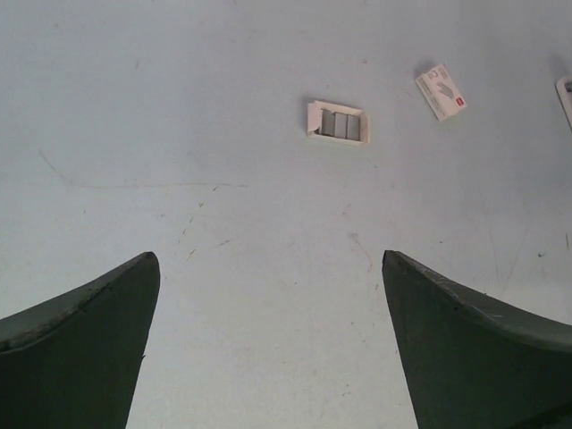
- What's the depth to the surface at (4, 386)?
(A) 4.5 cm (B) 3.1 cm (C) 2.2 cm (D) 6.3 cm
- D
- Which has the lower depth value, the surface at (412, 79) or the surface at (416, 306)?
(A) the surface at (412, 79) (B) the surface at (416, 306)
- B
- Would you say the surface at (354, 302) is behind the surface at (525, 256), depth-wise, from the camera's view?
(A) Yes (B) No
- B
